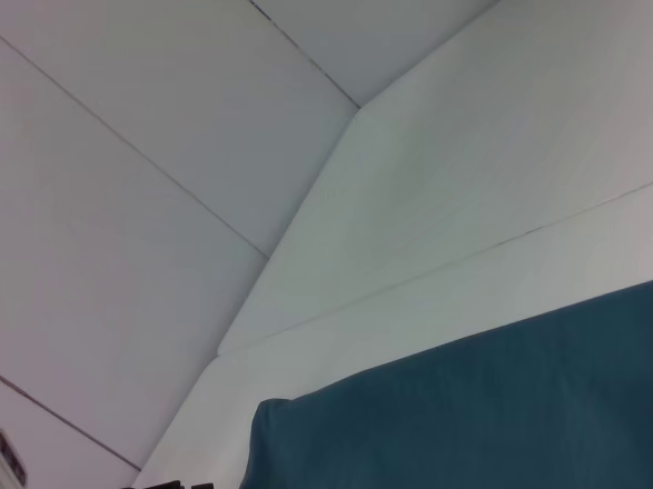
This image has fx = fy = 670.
Measured in 3D, the distance from the point at column 21, row 185 to the point at column 13, row 231 is 2.8 in.
Between the point at column 13, row 231 and the point at column 190, row 201, the one that comes first in depth is the point at column 13, row 231.
The point at column 156, row 196 and the point at column 190, row 201 are 2.3 in apart.
